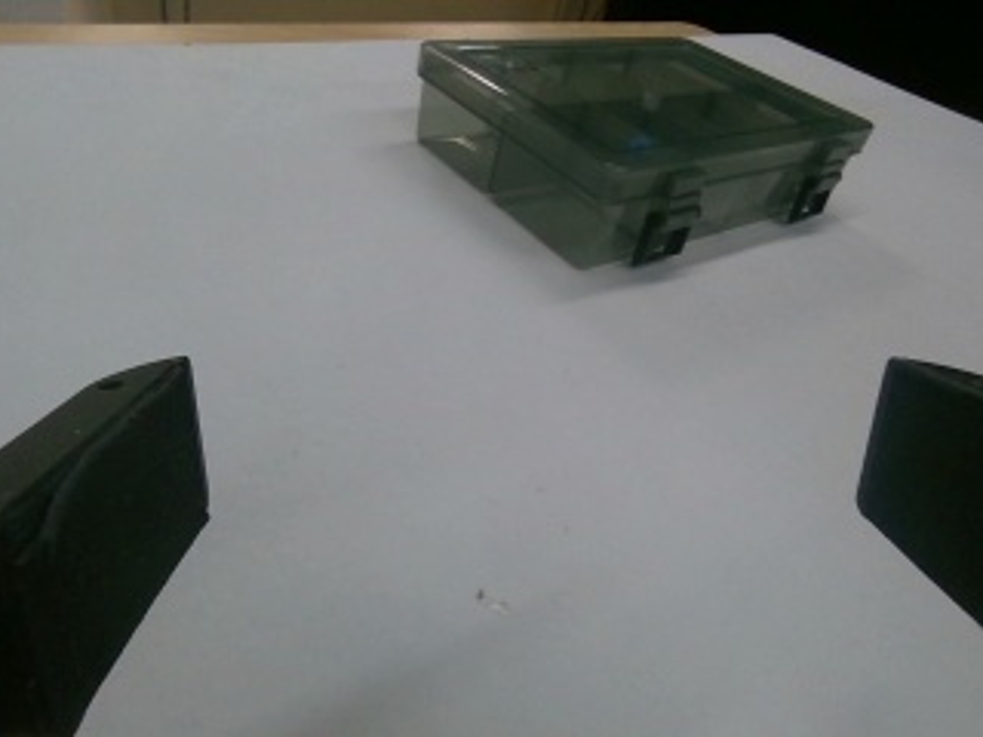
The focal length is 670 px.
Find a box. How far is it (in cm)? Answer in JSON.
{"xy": [640, 145], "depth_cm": 26.2}
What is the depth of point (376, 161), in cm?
31.4
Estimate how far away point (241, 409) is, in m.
0.18
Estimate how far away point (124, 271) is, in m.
0.22
